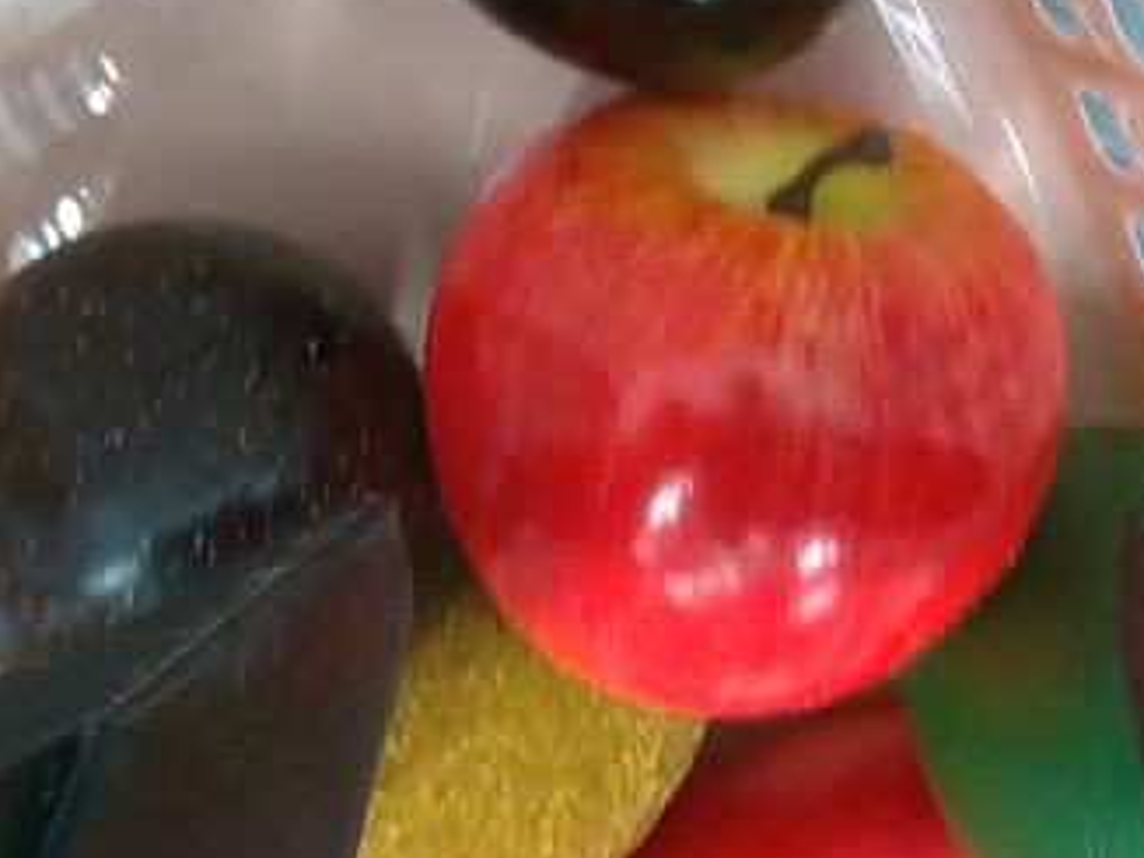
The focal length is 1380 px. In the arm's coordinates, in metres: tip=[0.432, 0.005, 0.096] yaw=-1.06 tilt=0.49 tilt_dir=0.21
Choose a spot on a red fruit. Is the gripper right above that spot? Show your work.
Red fruit: pixel (750, 334)
Spot straight below the gripper: (757, 533)
Gap right in the image ≈ -0.001 m
Gap up in the image ≈ 0.023 m
Image right, in the arm's axes = (cos(yaw), sin(yaw)) = (cos(-1.06), sin(-1.06)) = (0.489, -0.872)
Image up, in the arm's axes = (-sin(yaw), cos(yaw)) = (0.872, 0.489)
Move = gap right * image right + gap up * image up = -0.001 * (0.489, -0.872) + 0.023 * (0.872, 0.489) = (0.020, 0.012) m
Goal = tip + move = (0.432, 0.005) + (0.020, 0.012) = (0.452, 0.017) m
Distance to move = sqrt(0.020^2 + 0.012^2) = 0.023 m
Lined up (within 0.02 m)? 0.023 >= 0.02, so no
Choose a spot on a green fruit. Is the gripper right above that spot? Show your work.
Green fruit: pixel (1023, 705)
Spot straight below the gripper: (757, 533)
Gap right in the image ≈ 0.036 m
Gap up in the image ≈ -0.033 m
Image right, in the arm's axes = (cos(yaw), sin(yaw)) = (cos(-1.06), sin(-1.06)) = (0.489, -0.872)
Image up, in the arm's axes = (-sin(yaw), cos(yaw)) = (0.872, 0.489)
Move = gap right * image right + gap up * image up = 0.036 * (0.489, -0.872) + (-0.033) * (0.872, 0.489) = (-0.011, -0.048) m
Goal = tip + move = (0.432, 0.005) + (-0.011, -0.048) = (0.421, -0.043) m
Distance to move = sqrt((-0.011)^2 + (-0.048)^2) = 0.049 m
Lined up (within 0.02 m)? 0.049 >= 0.02, so no
